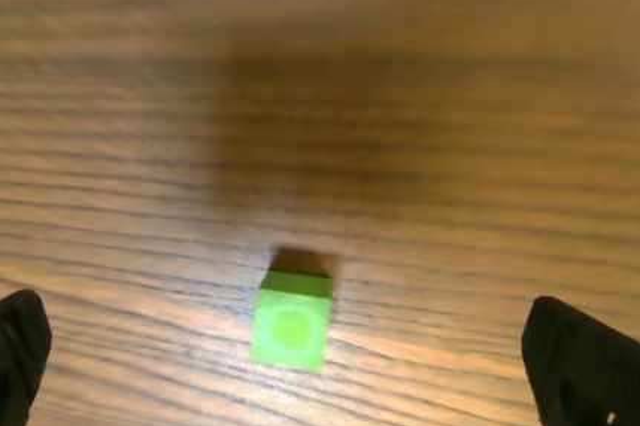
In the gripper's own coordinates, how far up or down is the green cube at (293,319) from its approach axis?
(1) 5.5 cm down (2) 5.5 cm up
(1) 5.5 cm down
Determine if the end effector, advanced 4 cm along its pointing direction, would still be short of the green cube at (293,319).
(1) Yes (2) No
(1) Yes
